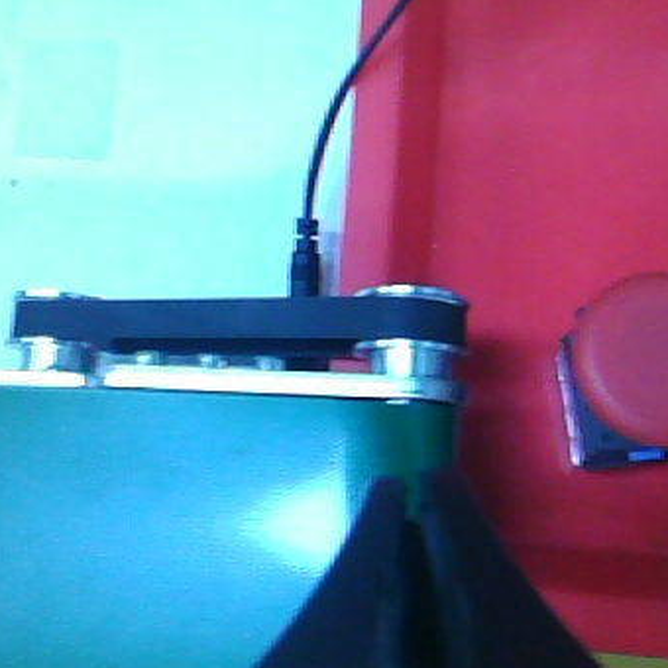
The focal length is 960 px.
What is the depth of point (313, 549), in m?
0.21
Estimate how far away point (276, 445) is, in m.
0.21
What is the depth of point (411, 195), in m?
0.28
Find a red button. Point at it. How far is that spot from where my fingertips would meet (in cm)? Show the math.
Where the fingertips would meet: at (439, 553), depth ≈ 11.7 cm
Red button: at (663, 354), depth ≈ 20.5 cm
Ahead = object depth - fingertip depth = 20.5 - 11.7 = 8.8 cm
Right of the fingertips ≈ 5.0 cm
Down from the fingertips ≈ -1.8 cm
Total distance = √(ahead² + right² + down²) = √(8.8² + 5.0² + (-1.8)²) = 10.3 cm
